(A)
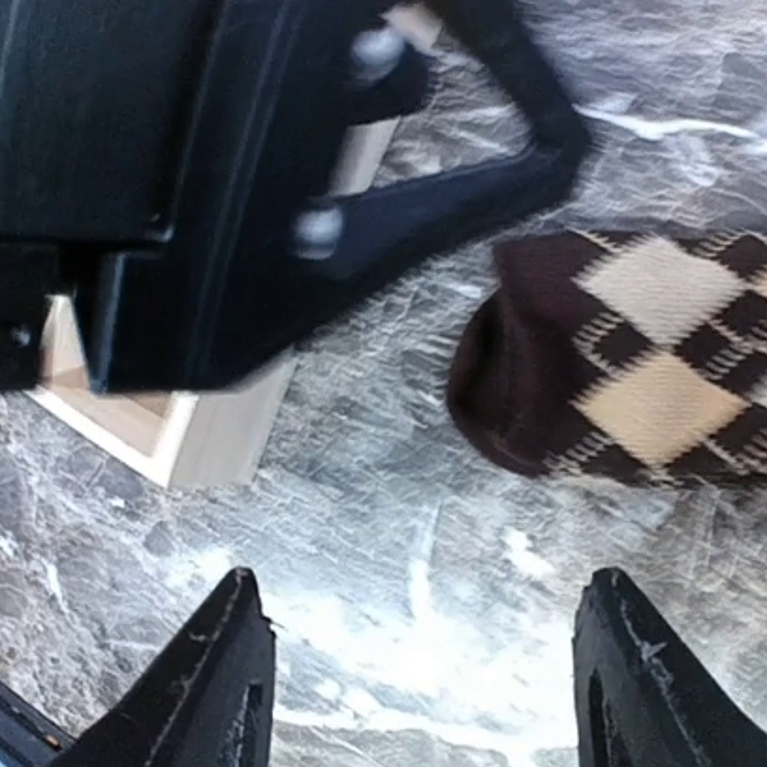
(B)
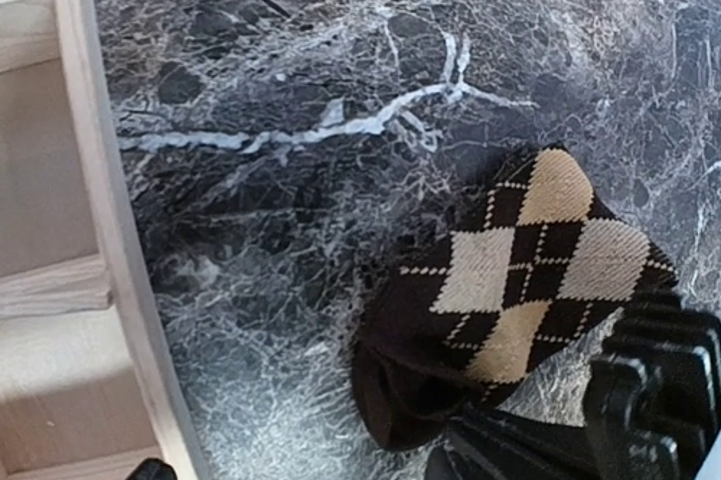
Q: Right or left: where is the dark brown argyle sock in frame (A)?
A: right
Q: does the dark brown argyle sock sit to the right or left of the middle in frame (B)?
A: right
